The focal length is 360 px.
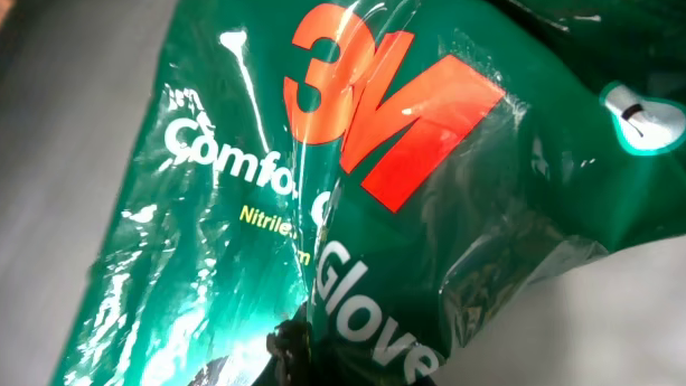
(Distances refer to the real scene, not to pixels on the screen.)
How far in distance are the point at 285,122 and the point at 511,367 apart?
0.363 ft

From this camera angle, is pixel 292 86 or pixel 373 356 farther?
pixel 292 86

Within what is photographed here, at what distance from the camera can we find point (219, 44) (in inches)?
5.47

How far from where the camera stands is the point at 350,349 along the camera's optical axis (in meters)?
0.07

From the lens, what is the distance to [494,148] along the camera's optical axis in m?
0.12

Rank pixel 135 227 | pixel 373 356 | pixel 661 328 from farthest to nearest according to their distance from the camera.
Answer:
pixel 135 227 → pixel 661 328 → pixel 373 356

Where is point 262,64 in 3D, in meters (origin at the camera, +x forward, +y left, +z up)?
(0.138, 0.030, 0.049)

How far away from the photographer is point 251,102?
135mm

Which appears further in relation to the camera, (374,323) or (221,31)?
(221,31)

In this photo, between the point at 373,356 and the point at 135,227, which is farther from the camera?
the point at 135,227

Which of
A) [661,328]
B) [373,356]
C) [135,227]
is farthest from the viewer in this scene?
[135,227]

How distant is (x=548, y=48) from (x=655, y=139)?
0.04 m

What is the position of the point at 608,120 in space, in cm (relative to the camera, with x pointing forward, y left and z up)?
(11.5, -8.6, 2.4)

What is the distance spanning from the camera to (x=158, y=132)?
0.439ft

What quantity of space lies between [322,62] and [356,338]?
10.2 cm

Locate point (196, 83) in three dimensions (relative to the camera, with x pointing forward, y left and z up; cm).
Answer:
(13.7, 5.5, 4.1)

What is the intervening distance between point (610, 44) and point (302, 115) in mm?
105

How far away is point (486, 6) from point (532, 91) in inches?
1.34

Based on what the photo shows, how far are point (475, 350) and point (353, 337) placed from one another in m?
0.06

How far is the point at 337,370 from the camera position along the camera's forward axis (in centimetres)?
6.3

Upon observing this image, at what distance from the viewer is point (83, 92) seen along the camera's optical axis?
14.2cm

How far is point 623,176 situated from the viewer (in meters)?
0.11

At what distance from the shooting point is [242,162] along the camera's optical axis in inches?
5.20
